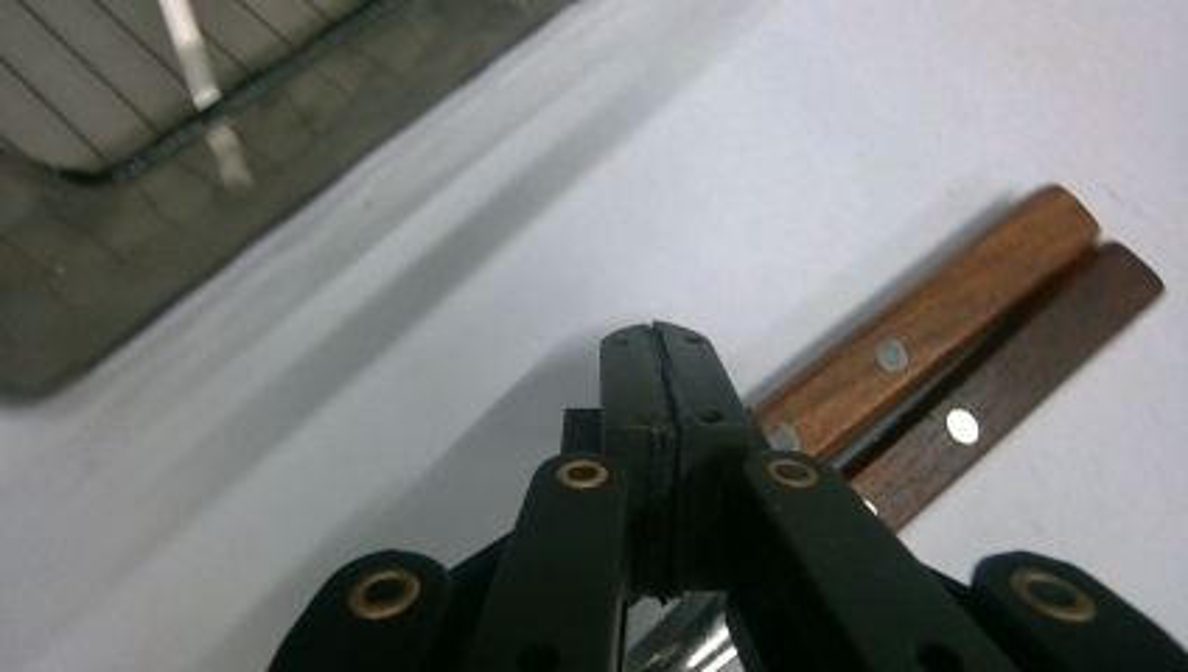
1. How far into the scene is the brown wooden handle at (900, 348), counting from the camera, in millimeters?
109 millimeters from the camera.
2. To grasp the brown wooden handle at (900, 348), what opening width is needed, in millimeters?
Around 13 millimeters across.
